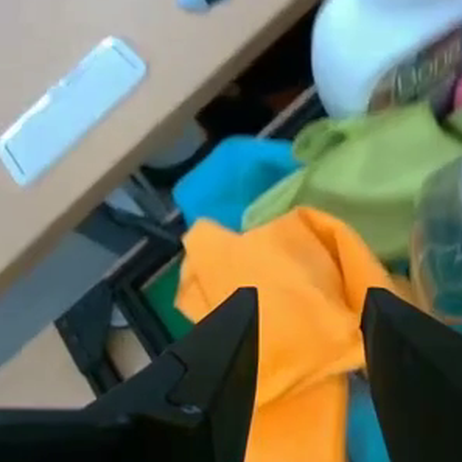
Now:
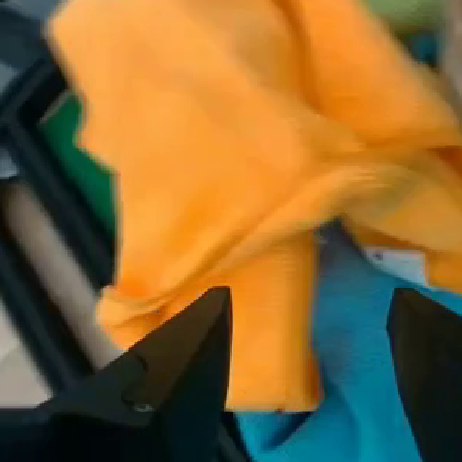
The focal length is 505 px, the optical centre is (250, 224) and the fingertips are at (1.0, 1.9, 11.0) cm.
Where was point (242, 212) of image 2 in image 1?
[309, 361]
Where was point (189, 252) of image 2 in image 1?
[274, 382]
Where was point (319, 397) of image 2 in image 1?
out of view
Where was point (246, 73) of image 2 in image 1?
[315, 290]
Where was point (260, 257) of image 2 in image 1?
[320, 385]
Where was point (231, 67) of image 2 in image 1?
[308, 287]
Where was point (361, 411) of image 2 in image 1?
out of view
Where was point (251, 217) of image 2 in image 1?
[315, 364]
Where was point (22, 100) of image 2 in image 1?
[135, 274]
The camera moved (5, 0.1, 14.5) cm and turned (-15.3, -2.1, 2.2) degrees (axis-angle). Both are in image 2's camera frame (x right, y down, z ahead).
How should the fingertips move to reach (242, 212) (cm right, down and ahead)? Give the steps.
In image 1: (309, 361)
Lens distortion: small
Corrected for the turn = (309, 361) rotated by (15.3, 2.1, -2.2) degrees = (328, 221)
Shift in x = 328 - 242 = 86 px
Pixels from centre = 328 - 250 = 78 px
Depth = (focal length * move right - pixels from centre * move ahead) / shift = (505 * 5 - 78 * 14.5) / 86 = (2525 - 1131) / 86 = 1394 / 86 = 16.2 cm
Right of the camera = (x - centre x) * depth / focal length = (242 - 250) * 16.2 / 505 = -0.3 cm
Down from the camera = (y - centre y) * depth / focal length = (212 - 224) * 16.2 / 505 = -0.4 cm
Offset = (right, down, depth) - fingertips = (-0.3, -0.4, 16.2) - (1.0, 1.9, 11.0) = (-1.3, -2.3, 5.2) cm
Between the fingers? no
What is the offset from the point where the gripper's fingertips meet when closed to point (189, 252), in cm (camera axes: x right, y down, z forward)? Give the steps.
In image 1: (274, 382)
Lens distortion: small
Corrected for the turn = (274, 382) rotated by (15.3, 2.1, -2.2) degrees = (294, 241)
Shift in x = 294 - 189 = 105 px
Pixels from centre = 294 - 250 = 44 px
Depth = (focal length * move right - pixels from centre * move ahead) / shift = (505 * 5 - 44 * 14.5) / 105 = (2525 - 638) / 105 = 1887 / 105 = 18.0 cm
Right of the camera = (x - centre x) * depth / focal length = (189 - 250) * 18.0 / 505 = -2.2 cm
Down from the camera = (y - centre y) * depth / focal length = (252 - 224) * 18.0 / 505 = 1.0 cm
Offset = (right, down, depth) - fingertips = (-2.2, 1.0, 18.0) - (1.0, 1.9, 11.0) = (-3.2, -0.9, 7.0) cm
Between the fingers? no
